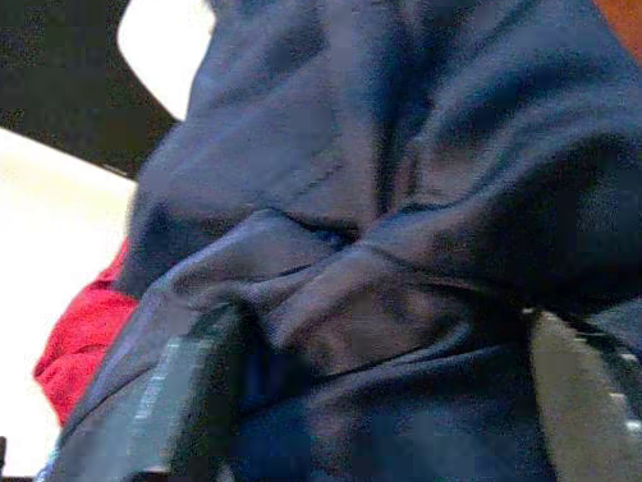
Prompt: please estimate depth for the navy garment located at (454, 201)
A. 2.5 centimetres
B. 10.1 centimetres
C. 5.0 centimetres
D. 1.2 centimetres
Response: B. 10.1 centimetres

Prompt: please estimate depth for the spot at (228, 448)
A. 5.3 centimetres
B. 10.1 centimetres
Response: B. 10.1 centimetres

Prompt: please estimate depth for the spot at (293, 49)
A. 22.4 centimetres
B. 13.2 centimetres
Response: B. 13.2 centimetres

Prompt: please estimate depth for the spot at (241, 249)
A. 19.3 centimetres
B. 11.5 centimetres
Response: B. 11.5 centimetres

